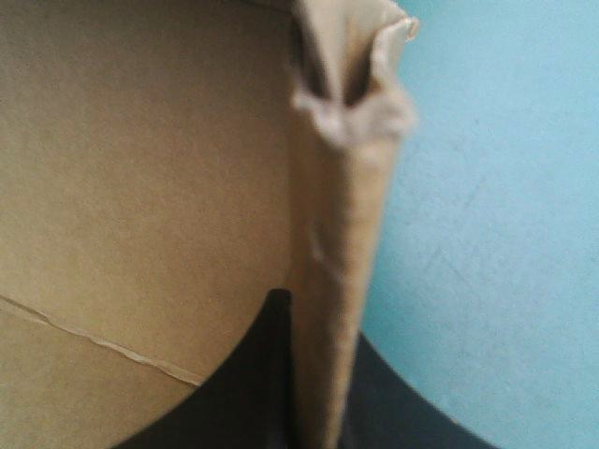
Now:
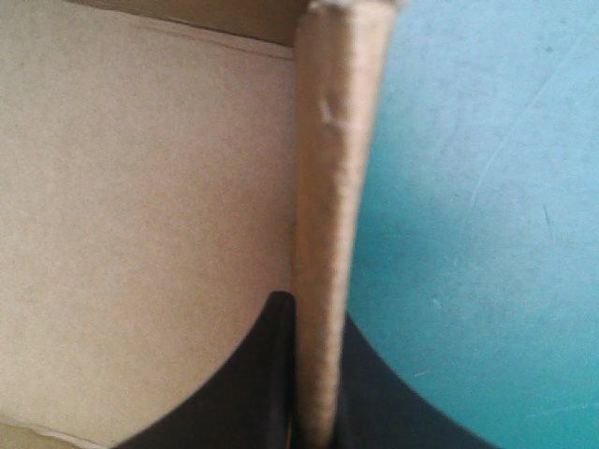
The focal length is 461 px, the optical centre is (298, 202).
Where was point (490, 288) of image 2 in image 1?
[566, 393]
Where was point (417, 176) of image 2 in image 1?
[532, 312]
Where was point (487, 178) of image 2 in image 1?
[572, 324]
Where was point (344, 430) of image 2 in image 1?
on the gripper
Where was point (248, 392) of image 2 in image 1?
on the gripper
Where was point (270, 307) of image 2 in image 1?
on the gripper
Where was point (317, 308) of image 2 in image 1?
on the gripper
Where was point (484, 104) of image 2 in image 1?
[576, 282]
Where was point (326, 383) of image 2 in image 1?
on the gripper
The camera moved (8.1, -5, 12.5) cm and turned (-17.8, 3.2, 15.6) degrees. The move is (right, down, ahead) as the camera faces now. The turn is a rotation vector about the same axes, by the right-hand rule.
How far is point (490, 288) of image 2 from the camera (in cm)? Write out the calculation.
Same point in image 1: (566, 393)
Lens distortion: small
With the camera's turn undone = (566, 393) rotated by (17.8, -3.2, -15.6) degrees = (540, 171)
Disparity in y = 171 − 288 = -117 px
Pixels from centre = 171 − 202 = -31 px
Depth = (focal length × move down − pixels from centre × move ahead) ÷ disparity = (461 × (-5) − (-31) × 12.5) ÷ (-117) = (-2305 − (-387.5)) ÷ (-117) = -1917.5 ÷ (-117) = 16.4 cm
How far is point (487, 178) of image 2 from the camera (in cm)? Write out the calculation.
Same point in image 1: (572, 324)
Lens distortion: small
With the camera's turn undone = (572, 324) rotated by (17.8, -3.2, -15.6) degrees = (539, 107)
Disparity in y = 107 − 178 = -71 px
Pixels from centre = 107 − 202 = -95 px
Depth = (focal length × move down − pixels from centre × move ahead) ÷ disparity = (461 × (-5) − (-95) × 12.5) ÷ (-71) = (-2305 − (-1187.5)) ÷ (-71) = -1117.5 ÷ (-71) = 15.7 cm
